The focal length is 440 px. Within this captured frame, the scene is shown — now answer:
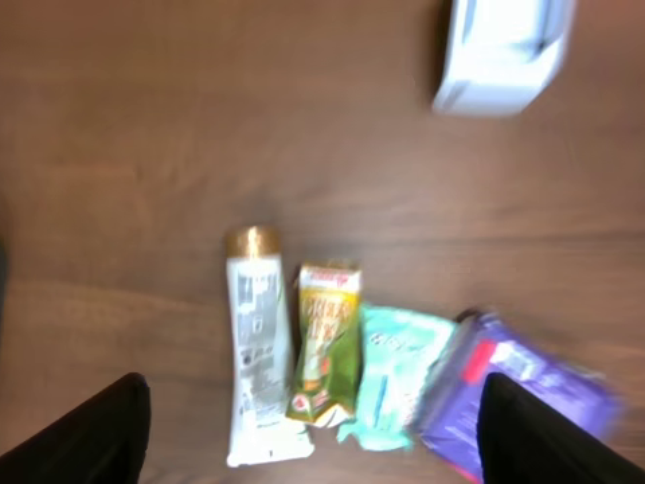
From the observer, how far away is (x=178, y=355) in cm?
41.1

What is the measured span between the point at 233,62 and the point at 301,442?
14.52 inches

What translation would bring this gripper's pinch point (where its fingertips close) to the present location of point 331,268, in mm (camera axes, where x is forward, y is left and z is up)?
(284, -12, 11)

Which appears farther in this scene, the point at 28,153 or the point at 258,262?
the point at 28,153

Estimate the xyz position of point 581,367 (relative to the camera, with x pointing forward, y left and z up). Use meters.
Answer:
(0.416, -0.243, -0.118)

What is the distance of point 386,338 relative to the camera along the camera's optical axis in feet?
1.275

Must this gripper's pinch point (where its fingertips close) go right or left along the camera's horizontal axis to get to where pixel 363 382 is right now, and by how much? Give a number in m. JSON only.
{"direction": "right", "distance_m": 0.040}

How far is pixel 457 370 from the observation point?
1.197 feet

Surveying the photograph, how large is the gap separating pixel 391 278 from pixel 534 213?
0.496ft

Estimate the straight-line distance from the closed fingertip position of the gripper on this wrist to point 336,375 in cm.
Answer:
29.0

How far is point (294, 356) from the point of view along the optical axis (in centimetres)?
40.3

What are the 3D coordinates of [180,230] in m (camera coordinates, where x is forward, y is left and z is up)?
(0.419, 0.138, 0.011)

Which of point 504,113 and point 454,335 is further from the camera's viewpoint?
point 504,113

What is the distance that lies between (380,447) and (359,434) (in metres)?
0.021

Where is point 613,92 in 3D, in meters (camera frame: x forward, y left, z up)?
(0.433, -0.284, 0.146)

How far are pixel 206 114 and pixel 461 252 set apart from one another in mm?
281

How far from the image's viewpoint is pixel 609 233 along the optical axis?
0.425 m

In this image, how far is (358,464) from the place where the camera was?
1.338ft

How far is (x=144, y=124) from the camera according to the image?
1.393 feet

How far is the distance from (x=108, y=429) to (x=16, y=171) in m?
0.448

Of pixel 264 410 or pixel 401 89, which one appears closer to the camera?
pixel 264 410

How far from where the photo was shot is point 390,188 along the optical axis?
424mm

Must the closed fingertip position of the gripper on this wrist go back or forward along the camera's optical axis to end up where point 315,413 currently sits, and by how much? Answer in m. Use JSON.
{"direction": "forward", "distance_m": 0.262}

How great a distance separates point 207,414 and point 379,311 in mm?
190

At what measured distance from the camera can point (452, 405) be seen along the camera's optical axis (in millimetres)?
358
